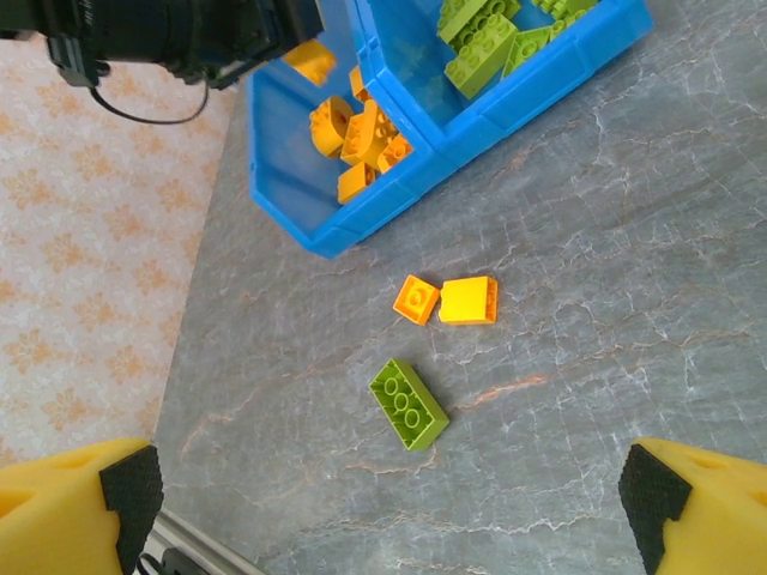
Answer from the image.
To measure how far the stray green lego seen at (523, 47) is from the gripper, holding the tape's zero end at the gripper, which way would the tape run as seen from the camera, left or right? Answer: Right
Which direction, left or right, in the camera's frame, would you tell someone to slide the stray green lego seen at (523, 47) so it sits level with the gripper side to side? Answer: Left
